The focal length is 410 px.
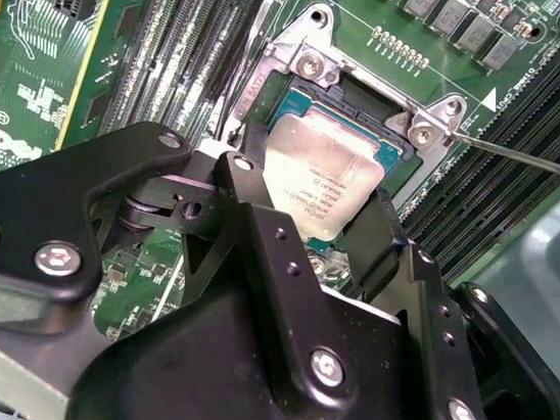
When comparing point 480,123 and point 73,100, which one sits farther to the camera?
point 480,123

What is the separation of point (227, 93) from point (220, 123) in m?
0.01

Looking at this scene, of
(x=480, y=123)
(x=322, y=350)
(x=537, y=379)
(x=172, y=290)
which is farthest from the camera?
(x=172, y=290)

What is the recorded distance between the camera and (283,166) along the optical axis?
0.483 feet

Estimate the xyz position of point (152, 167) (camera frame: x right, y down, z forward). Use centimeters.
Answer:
(-3.1, -1.0, 9.8)

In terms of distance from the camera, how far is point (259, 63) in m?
0.13

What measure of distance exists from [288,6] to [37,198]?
0.305ft

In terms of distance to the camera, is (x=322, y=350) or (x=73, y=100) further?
(x=73, y=100)

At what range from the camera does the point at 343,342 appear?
0.233 ft

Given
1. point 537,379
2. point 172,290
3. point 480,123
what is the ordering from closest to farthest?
point 537,379
point 480,123
point 172,290

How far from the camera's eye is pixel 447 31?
0.397 ft

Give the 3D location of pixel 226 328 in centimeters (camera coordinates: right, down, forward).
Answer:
(-0.9, 2.0, 7.0)

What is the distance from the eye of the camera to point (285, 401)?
0.06 m

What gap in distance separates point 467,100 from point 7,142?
171mm

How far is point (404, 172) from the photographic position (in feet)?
0.51

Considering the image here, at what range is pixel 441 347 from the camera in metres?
0.08

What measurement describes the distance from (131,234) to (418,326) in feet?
0.24

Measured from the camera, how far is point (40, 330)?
62mm

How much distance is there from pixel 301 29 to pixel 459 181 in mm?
81

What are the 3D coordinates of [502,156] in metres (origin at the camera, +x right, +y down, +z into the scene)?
(0.083, -0.020, 0.149)

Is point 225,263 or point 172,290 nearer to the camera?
point 225,263

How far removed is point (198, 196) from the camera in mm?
107
